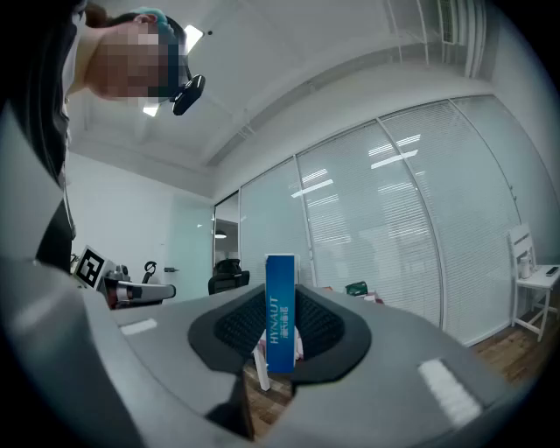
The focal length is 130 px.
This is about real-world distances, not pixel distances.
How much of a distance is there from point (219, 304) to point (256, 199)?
187.5cm

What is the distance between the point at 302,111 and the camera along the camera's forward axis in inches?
67.00

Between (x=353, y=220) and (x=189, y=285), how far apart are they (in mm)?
2650

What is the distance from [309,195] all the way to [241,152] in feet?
6.166

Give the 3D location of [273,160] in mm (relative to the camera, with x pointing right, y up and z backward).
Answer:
(-123, 889, -1840)

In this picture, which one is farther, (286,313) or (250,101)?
(250,101)

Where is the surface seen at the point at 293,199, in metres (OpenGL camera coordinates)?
(0.137, 0.241, -1.504)

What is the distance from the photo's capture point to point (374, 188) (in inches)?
39.79

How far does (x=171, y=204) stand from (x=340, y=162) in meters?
2.766

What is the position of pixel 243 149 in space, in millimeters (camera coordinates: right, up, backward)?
(-772, 1454, -2426)

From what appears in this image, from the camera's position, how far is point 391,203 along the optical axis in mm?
905

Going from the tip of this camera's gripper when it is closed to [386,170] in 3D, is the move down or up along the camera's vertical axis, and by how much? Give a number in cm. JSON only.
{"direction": "up", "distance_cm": 51.0}

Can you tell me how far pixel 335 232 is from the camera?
115.7cm

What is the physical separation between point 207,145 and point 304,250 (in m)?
2.907

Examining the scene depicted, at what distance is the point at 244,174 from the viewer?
219.7cm

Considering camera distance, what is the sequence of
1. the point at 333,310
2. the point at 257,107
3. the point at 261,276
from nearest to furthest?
the point at 333,310 < the point at 261,276 < the point at 257,107

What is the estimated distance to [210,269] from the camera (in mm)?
2301

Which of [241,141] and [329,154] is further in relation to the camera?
[241,141]

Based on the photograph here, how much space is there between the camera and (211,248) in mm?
2448

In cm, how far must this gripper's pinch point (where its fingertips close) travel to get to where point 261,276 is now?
162.5

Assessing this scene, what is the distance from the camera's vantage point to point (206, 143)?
2.473 metres

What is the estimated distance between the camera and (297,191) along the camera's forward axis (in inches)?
58.74

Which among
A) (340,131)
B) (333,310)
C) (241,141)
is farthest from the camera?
(241,141)

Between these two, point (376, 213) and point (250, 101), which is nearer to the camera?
point (376, 213)

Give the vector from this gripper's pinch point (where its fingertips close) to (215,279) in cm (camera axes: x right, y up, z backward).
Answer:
(-52.7, -42.4, -84.1)

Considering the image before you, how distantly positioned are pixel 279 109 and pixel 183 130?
2.007 metres

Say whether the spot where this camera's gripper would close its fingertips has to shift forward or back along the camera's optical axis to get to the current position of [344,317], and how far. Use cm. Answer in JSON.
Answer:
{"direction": "back", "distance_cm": 5.0}
